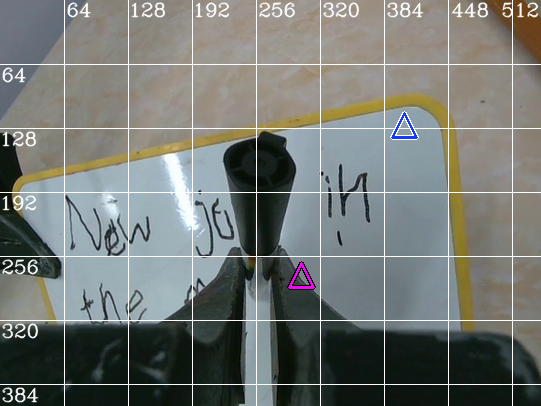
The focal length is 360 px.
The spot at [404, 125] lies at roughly 0.170 m from the camera.
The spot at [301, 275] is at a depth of 0.204 m.
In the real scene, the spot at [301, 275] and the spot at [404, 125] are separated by 0.097 m, point to point.
